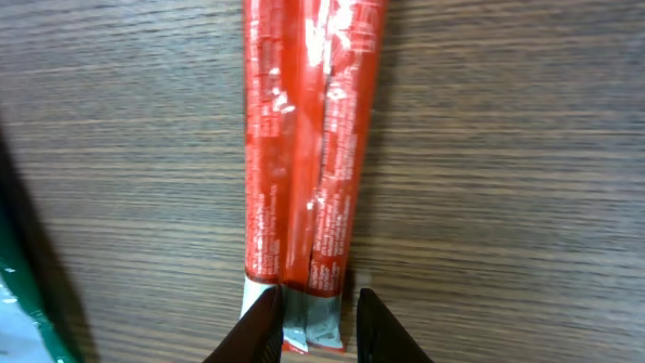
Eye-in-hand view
**Say how far the table at (518, 144) is from the red packet at (313, 124).**
around 45 millimetres

**Say how far pixel (64, 350) is from pixel (282, 245).**
around 112 millimetres

**Say how far pixel (132, 259) is from pixel (164, 237).**
around 18 millimetres

**Say how far pixel (353, 131) is from pixel (437, 308).**
around 56 millimetres

**Which one is closer to the lens, the red packet at (313, 124) or pixel (164, 237), in this image?**
the red packet at (313, 124)

